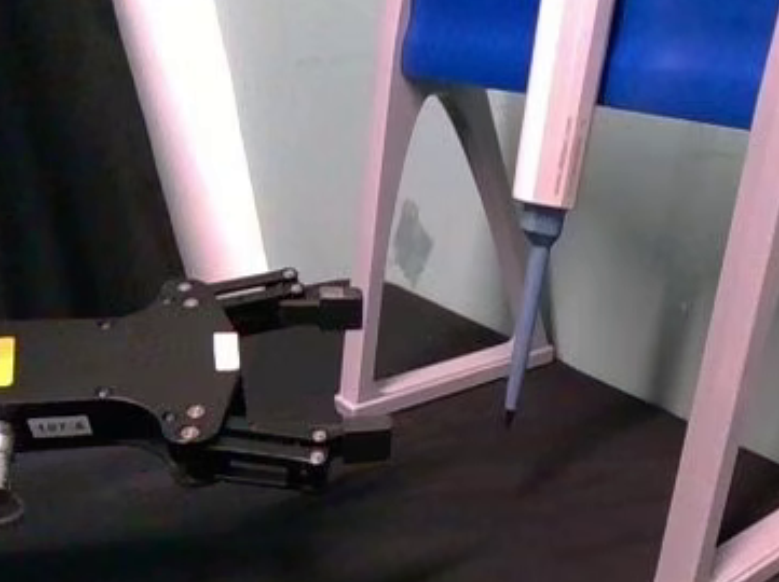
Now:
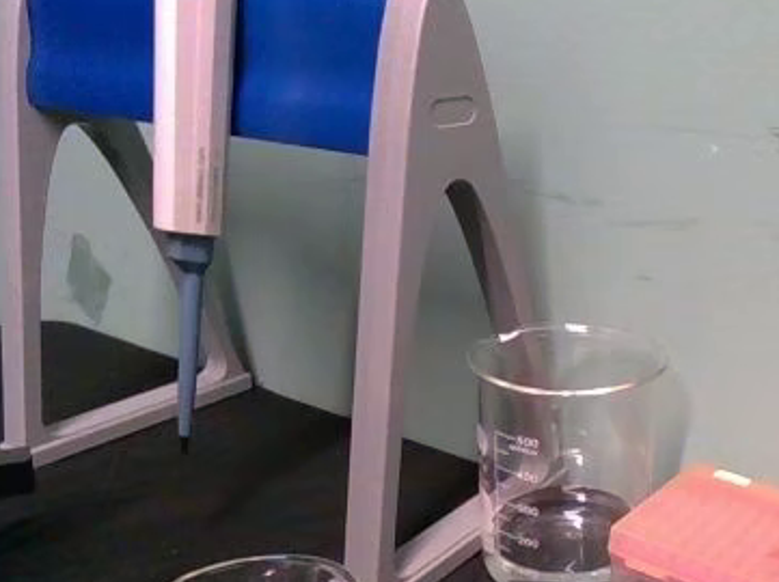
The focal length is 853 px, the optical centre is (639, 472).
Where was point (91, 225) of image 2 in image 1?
[423, 191]
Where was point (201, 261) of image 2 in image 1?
[551, 234]
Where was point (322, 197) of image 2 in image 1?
[654, 172]
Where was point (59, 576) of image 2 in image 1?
[382, 533]
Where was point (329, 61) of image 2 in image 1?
[715, 24]
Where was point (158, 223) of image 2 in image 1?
[517, 193]
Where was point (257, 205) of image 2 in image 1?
[585, 179]
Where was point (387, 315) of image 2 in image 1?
[747, 306]
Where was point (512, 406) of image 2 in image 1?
out of view
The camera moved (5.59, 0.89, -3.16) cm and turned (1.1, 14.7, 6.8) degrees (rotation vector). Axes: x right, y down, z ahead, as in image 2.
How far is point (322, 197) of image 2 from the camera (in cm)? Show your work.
In image 1: (654, 172)
Lens distortion: small
With the camera's turn undone = (654, 172) rotated by (-1.1, -14.7, -6.8) degrees = (396, 194)
Parallax in x = 396 - 322 = 74 px
Pixels from centre = 396 - 639 = -243 px
Depth = (focal length × move right - pixels from centre × move ahead) / parallax = (853 × 5.59 - (-243) × (-3.16)) / 74 = (4768.27 - 767.88) / 74 = 4000.39 / 74 = 54.1 cm
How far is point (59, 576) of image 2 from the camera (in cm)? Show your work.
In image 1: (382, 533)
Lens distortion: too large to triangulate
Estimated depth ≈ 41.7 cm
